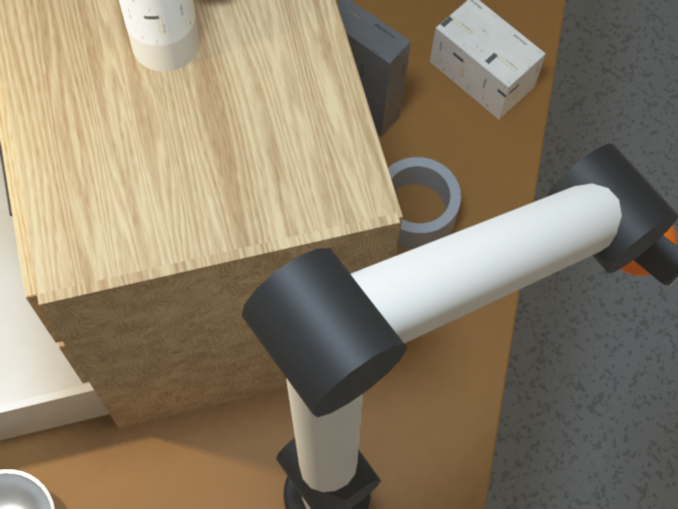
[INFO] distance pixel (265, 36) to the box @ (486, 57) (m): 0.4
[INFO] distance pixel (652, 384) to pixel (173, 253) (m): 1.6
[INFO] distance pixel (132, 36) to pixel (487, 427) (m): 0.6
